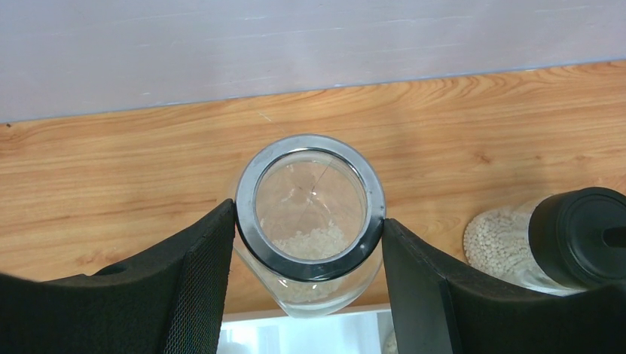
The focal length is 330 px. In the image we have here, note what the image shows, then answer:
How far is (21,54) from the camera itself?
218mm

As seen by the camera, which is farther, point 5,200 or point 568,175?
point 568,175

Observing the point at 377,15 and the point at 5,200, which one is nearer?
the point at 377,15

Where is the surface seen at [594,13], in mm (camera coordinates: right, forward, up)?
(234, 265, 135)

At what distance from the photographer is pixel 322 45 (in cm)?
25.5

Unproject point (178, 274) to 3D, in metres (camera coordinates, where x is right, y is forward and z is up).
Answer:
(-0.032, 0.077, -0.023)

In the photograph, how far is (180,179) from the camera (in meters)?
0.289

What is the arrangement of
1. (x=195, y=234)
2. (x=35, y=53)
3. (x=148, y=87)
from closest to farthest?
(x=195, y=234), (x=35, y=53), (x=148, y=87)

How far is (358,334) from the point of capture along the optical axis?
10.27 inches

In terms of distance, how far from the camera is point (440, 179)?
301 mm

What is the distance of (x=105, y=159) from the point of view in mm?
290

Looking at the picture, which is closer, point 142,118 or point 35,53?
point 35,53

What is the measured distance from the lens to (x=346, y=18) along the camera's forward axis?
0.229 meters

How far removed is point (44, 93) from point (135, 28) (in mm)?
116

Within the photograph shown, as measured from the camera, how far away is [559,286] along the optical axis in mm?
205

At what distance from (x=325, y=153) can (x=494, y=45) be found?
23.3cm

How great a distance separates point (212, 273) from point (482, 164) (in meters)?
0.289

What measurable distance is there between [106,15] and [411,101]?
254 millimetres

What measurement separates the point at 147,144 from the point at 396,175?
229mm

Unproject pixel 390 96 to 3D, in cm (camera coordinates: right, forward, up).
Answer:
(7.7, 31.9, 7.9)

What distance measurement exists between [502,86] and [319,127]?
0.195 m

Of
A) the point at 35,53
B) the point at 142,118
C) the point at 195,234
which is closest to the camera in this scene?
the point at 195,234

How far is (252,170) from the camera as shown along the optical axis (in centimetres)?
14.6
